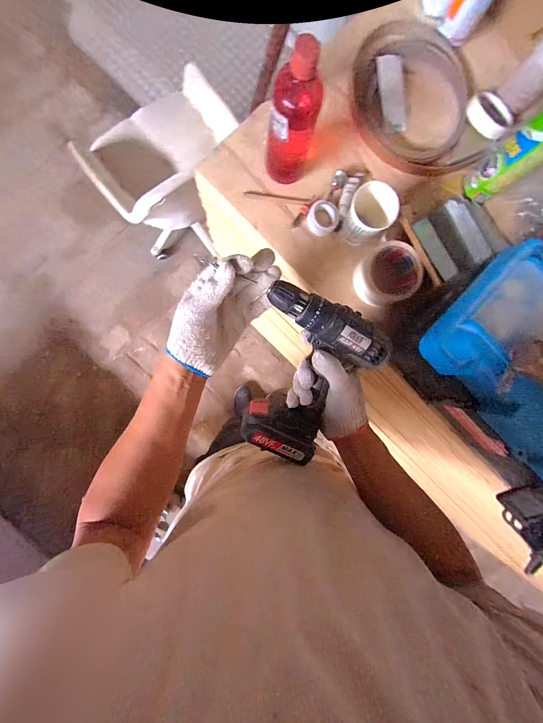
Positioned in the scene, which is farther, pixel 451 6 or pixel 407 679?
pixel 451 6

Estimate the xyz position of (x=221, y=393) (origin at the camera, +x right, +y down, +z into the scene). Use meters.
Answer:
(-0.290, 0.187, 1.532)

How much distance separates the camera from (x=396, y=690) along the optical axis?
0.155 meters

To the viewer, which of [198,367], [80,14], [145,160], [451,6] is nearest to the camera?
[198,367]

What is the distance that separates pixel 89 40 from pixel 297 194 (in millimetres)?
1975

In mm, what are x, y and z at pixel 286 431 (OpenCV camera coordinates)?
(22, 103, 390)

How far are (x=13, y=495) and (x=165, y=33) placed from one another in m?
2.597

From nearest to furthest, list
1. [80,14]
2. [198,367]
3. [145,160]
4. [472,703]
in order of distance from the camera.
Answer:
1. [472,703]
2. [198,367]
3. [145,160]
4. [80,14]

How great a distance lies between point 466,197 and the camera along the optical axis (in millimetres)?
512

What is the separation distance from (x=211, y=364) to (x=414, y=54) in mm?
668

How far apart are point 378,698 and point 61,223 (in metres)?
2.024

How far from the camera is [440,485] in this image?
3.311 feet

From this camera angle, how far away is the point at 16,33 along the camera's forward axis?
1405 millimetres

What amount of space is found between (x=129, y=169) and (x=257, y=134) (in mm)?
867

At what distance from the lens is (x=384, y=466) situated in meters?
0.378

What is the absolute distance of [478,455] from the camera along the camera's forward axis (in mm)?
519

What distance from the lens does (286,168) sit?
0.444 metres

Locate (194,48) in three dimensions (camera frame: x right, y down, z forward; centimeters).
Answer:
(-42.6, -174.2, 147.8)

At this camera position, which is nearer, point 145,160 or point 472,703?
point 472,703

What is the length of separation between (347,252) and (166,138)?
1.032 meters

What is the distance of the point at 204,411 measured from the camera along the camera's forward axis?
1.512 m

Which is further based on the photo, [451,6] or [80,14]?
[80,14]

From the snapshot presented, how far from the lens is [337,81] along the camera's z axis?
48.0cm
